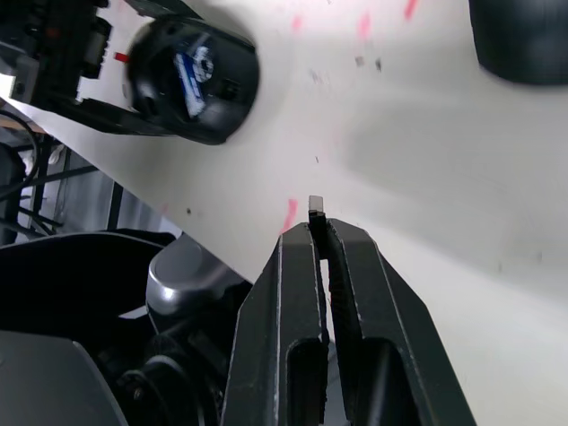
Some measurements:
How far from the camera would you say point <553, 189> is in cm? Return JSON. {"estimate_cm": 10.7}
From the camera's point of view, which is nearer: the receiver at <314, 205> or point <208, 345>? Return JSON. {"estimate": "receiver at <314, 205>"}
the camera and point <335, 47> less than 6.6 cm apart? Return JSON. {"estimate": false}
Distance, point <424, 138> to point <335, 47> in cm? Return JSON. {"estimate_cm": 6.1}
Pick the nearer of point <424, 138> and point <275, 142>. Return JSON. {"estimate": "point <424, 138>"}
